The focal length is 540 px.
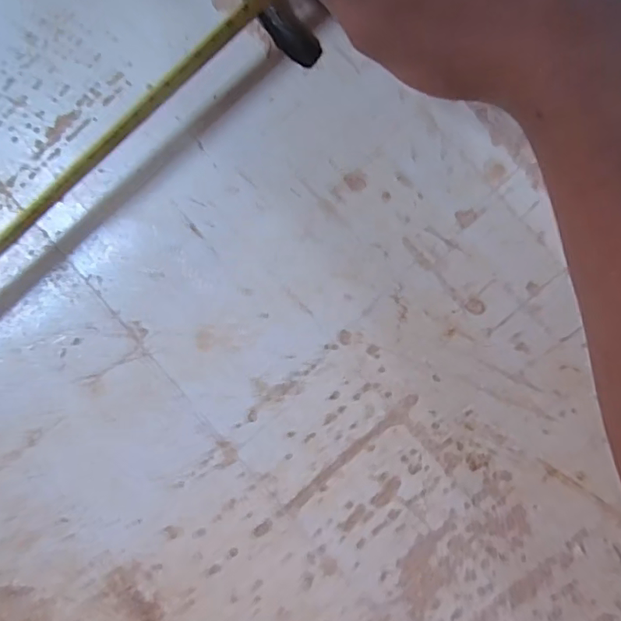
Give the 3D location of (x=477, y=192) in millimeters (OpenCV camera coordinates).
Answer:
(78, -57, 253)

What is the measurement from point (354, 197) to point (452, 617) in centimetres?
20.5

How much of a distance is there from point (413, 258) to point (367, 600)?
0.545 ft

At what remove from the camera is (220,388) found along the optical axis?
27.6cm

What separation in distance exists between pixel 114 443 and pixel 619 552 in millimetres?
246

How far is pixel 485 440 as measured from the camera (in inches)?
10.36

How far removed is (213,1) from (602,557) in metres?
0.322

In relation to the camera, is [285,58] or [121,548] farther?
[121,548]

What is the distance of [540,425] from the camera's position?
258mm

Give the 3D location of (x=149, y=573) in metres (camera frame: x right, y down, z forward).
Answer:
(-0.082, 0.132, 0.288)

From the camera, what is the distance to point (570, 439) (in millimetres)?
259

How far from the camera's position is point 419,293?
259mm

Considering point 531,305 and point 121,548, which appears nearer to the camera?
point 531,305

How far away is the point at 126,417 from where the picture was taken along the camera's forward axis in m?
0.283

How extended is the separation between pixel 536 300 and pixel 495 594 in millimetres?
139

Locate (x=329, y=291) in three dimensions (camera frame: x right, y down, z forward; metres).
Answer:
(0.009, -0.010, 0.266)

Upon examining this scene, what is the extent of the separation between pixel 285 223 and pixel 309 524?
14.9 centimetres

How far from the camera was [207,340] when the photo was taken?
275 millimetres

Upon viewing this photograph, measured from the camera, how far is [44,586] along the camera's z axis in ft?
0.961

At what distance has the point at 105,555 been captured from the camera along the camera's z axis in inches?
11.42
